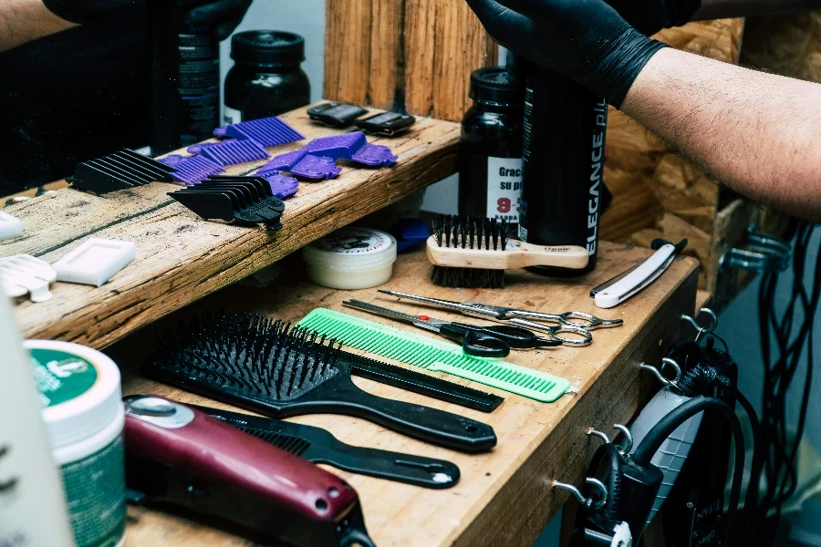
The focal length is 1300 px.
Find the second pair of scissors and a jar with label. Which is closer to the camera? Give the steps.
Second pair of scissors: pixel (525, 317), depth ≈ 90.1 cm
Jar with label: pixel (492, 149), depth ≈ 99.3 cm
Compare the depths: 90.1 < 99.3
Answer: second pair of scissors
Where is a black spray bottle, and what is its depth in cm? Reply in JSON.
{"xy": [562, 163], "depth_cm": 93.2}
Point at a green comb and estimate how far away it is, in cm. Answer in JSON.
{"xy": [434, 356], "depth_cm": 84.8}
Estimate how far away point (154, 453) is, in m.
0.69
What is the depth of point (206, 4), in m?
1.00
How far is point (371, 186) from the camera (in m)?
0.94
